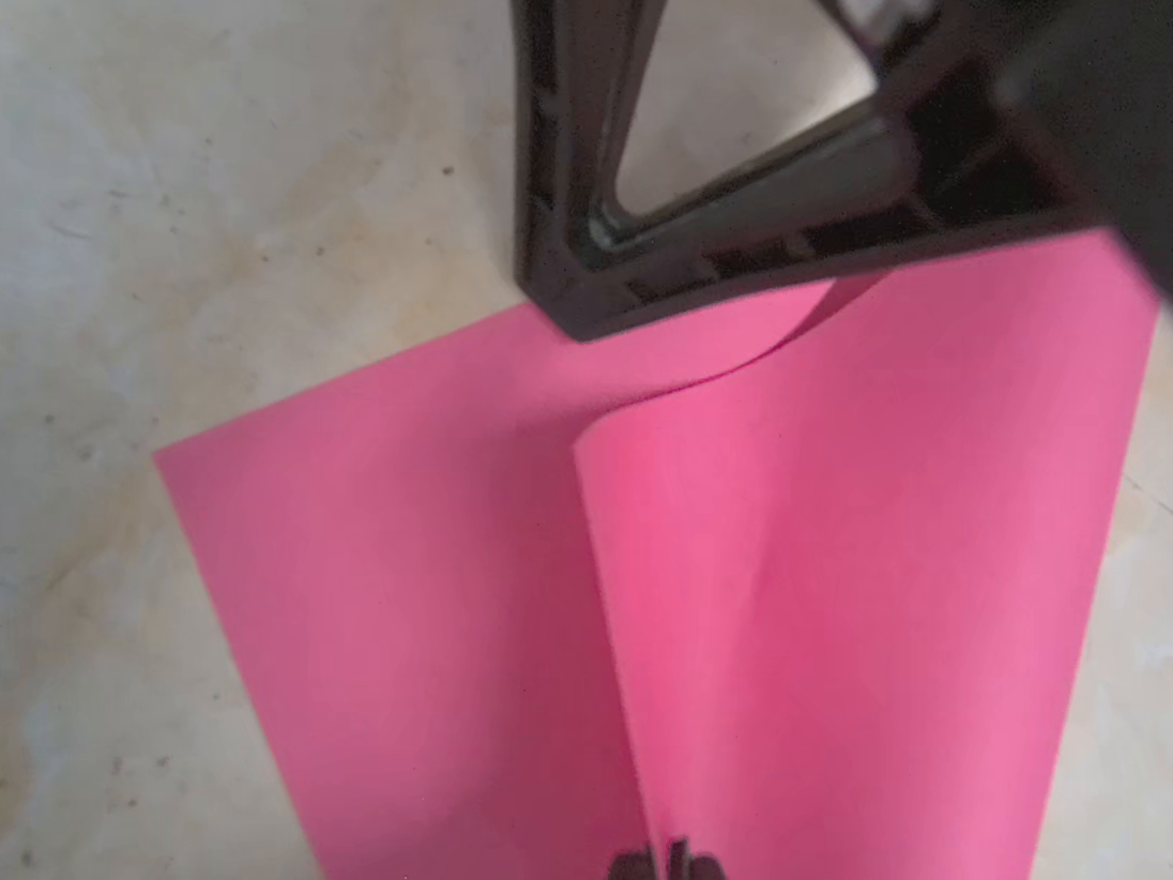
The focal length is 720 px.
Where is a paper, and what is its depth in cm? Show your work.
Location: (721, 613)
Opposite edges: (272, 748), (1078, 644)
Apparent size = sqrt((1078 - 272)^2 + (748 - 644)^2) = 813 px
Physical size ≈ 13.2 cm
Depth = focal length * physical size / apparent size = 720 * 13.2 / 813 = 11.7 cm
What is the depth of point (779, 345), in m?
0.121
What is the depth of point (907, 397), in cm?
12.4
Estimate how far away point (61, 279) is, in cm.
10.3
